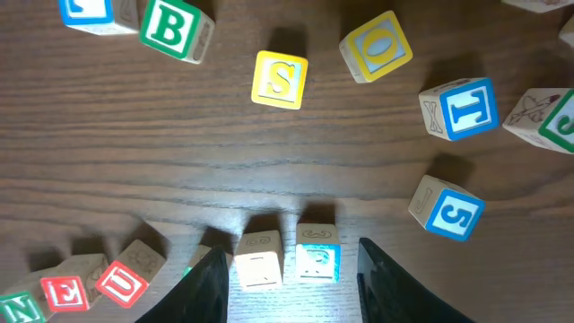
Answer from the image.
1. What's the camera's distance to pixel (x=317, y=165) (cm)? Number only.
21.3
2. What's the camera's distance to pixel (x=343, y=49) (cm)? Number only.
18.2
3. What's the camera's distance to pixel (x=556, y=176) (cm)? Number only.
20.8
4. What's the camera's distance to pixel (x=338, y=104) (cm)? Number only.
20.2
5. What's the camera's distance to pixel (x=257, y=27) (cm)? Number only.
19.2
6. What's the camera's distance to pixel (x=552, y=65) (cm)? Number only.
19.1
